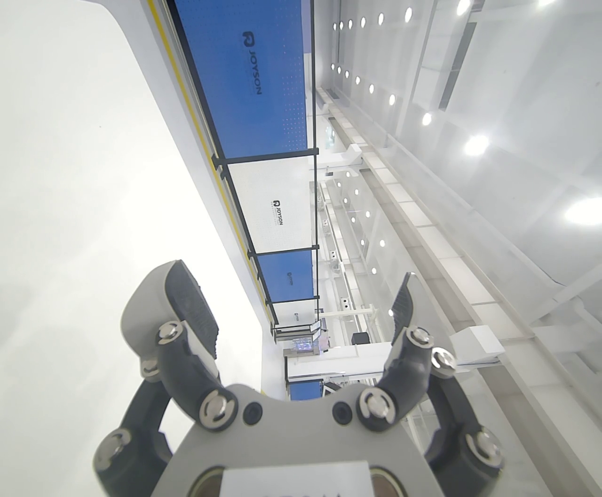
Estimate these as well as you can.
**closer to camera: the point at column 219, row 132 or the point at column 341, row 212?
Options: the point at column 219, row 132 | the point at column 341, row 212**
the point at column 219, row 132

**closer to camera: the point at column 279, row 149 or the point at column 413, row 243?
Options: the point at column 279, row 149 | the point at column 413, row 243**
the point at column 279, row 149

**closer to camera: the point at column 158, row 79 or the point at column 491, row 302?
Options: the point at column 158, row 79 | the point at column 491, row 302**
the point at column 158, row 79

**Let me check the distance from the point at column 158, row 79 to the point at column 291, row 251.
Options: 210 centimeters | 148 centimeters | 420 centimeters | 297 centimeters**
210 centimeters

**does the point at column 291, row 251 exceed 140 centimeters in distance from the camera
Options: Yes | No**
Yes

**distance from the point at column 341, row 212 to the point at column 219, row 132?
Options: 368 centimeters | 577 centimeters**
577 centimeters

